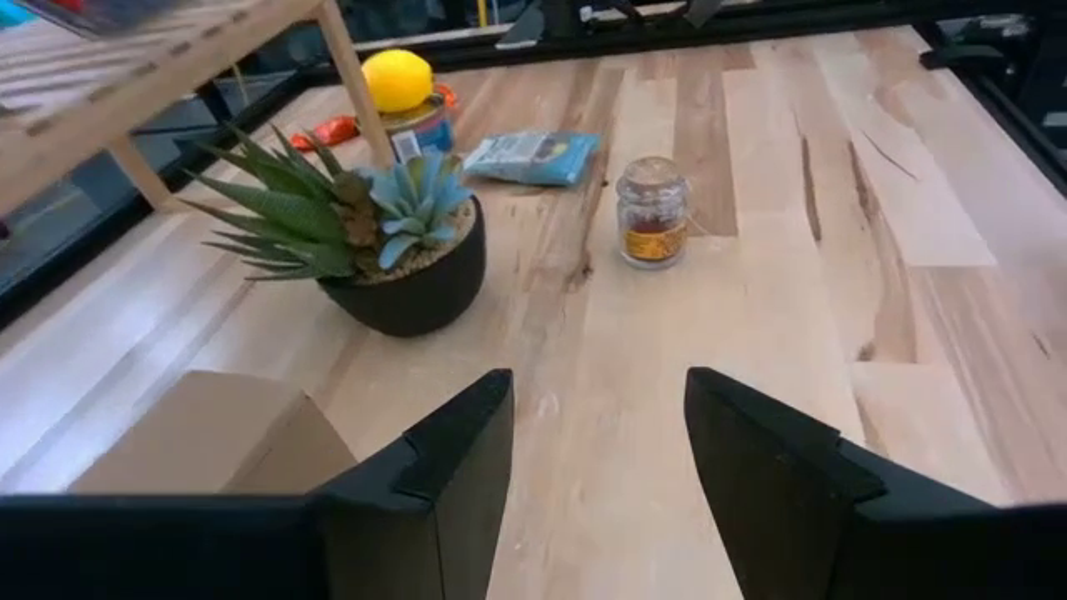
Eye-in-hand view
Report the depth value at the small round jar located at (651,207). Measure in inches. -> Maybe 12.1 inches.
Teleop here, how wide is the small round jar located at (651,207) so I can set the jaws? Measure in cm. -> It measures about 4.2 centimetres.
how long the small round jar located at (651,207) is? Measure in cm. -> around 6.6 centimetres
